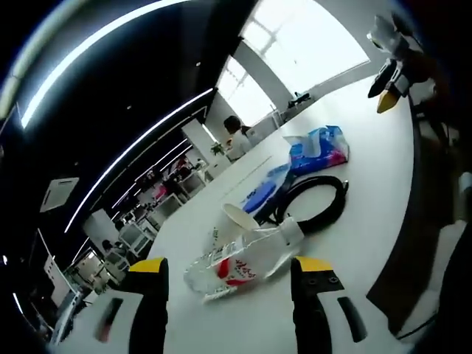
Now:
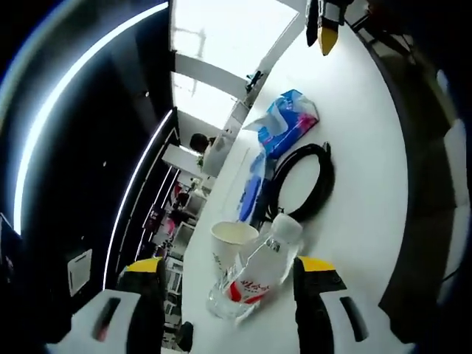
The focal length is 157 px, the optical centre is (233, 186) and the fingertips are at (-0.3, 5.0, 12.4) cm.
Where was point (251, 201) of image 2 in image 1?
[260, 200]
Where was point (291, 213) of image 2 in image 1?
[298, 222]
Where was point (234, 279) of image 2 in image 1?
[229, 255]
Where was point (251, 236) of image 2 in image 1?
[254, 226]
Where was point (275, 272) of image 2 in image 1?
[266, 265]
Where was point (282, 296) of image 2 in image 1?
[262, 289]
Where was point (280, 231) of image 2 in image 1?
[287, 231]
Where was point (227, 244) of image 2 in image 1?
[233, 224]
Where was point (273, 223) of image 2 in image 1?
[283, 222]
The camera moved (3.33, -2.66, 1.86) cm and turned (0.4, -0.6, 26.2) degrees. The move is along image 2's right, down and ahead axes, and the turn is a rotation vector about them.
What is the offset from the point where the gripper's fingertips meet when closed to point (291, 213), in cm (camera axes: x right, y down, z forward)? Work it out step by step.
Same point in image 1: (298, 222)
Lens distortion: small
Without the rotation = (298, 222) rotated by (-0.4, 0.6, -26.2) degrees = (309, 190)
Shift in y = 190 − 213 = -23 px
Pixels from centre = 190 − 186 = 4 px
Depth = (focal length × move down − pixels from centre × move ahead) / shift = (157 × (-2.66) − 4 × 1.86) / (-23) = (-417.62 − 7.44) / (-23) = -425.06 / (-23) = 18.5 cm
Right of the camera ≈ 7.3 cm
Down from the camera ≈ 3.4 cm
Offset = (right, down, depth) − fingertips = (7.3, 3.4, 18.5) − (-0.3, 5.0, 12.4) = (7.6, -1.6, 6.1) cm
Between the fingers? no
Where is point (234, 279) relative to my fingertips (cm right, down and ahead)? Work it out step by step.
Same point in image 1: (229, 255)
Lens distortion: too large to triangulate
Depth ≈ 15.1 cm
Right of the camera ≈ 0.0 cm
Down from the camera ≈ 10.3 cm
Offset = (right, down, depth) − fingertips = (0.0, 10.3, 15.1) − (-0.3, 5.0, 12.4) = (0.3, 5.3, 2.7) cm
Between the fingers? no
